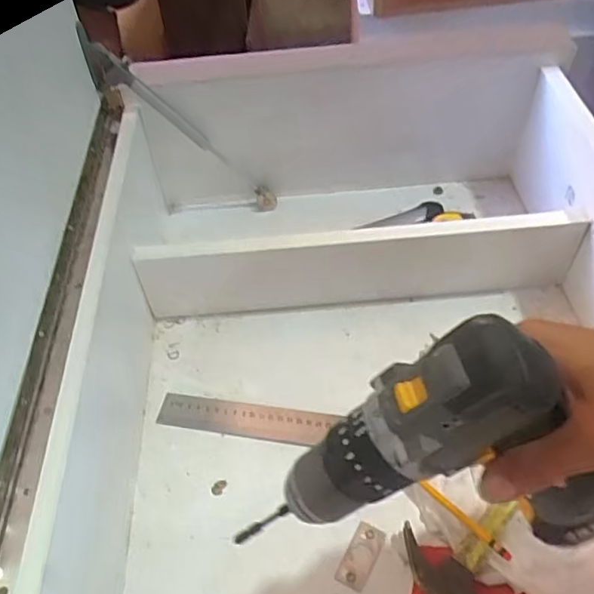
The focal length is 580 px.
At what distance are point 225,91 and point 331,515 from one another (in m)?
0.559

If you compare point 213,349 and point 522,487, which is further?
point 213,349

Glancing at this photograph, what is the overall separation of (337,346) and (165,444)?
0.217 m

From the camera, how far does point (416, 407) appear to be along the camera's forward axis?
280 mm

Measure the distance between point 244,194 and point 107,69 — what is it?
235 mm

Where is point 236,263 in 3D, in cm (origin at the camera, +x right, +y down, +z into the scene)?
(-6.5, -3.7, 63.0)

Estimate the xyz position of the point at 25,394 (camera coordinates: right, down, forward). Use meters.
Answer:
(-0.208, 0.074, 0.442)

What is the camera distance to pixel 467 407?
10.41 inches

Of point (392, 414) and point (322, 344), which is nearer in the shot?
point (392, 414)

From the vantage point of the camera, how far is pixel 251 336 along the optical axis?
2.172ft

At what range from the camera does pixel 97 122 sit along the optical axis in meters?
0.666

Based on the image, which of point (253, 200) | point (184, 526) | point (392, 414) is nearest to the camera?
point (392, 414)

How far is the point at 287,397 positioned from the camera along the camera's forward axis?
613 millimetres

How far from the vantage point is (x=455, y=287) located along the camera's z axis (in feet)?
2.266

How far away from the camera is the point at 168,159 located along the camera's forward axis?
0.754m

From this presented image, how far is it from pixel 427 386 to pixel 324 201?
1.848ft

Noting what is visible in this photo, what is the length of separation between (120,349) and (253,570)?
0.268 m

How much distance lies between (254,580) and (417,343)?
0.306 meters

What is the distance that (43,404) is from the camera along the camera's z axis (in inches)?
17.49

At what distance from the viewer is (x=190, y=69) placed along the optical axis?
2.225 feet

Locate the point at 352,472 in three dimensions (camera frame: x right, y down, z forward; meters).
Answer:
(0.029, 0.092, 0.304)

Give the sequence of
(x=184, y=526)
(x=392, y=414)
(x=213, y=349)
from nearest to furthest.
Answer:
1. (x=392, y=414)
2. (x=184, y=526)
3. (x=213, y=349)

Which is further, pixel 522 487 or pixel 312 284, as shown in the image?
pixel 312 284
